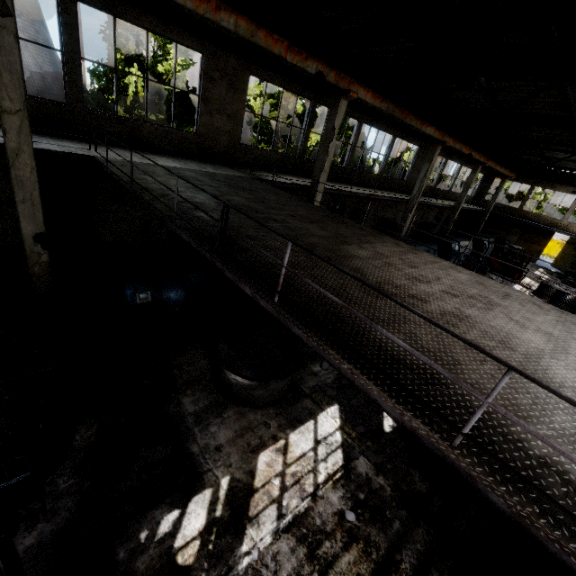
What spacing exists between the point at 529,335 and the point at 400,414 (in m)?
2.86

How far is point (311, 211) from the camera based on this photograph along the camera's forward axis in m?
7.76

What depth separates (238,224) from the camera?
5.06m

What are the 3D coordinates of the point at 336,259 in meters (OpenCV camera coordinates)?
(0.77, -0.45, 4.61)

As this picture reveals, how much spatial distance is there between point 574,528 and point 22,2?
82.4 meters

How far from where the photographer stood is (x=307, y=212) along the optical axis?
7.40m

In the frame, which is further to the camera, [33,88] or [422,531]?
[33,88]

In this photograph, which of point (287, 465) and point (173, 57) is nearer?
point (287, 465)

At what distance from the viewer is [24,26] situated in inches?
1930

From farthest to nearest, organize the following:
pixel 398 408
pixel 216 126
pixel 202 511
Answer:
1. pixel 216 126
2. pixel 202 511
3. pixel 398 408

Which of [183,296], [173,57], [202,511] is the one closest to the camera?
[202,511]

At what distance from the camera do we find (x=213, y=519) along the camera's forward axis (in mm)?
4602

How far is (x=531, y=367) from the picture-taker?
2977 mm

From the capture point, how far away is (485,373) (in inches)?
105

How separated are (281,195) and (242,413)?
6153mm

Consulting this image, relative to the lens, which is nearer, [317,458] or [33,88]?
[317,458]

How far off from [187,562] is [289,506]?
1725 millimetres

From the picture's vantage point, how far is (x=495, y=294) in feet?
16.1

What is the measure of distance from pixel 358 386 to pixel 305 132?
15.0 metres

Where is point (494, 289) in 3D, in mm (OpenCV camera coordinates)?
(3723, 24, 5191)

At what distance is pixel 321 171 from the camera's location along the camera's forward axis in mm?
12516

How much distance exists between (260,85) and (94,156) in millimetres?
18771

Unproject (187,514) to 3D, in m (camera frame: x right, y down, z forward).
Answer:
(-1.60, 3.60, 4.59)
